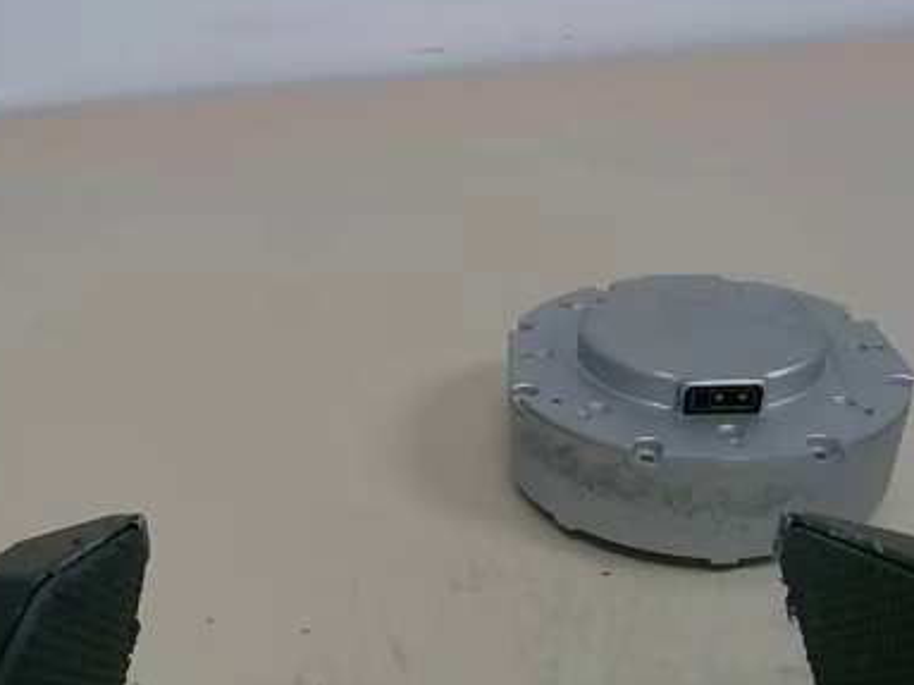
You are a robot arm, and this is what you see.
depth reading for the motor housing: 17.8 cm
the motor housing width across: 7.7 cm
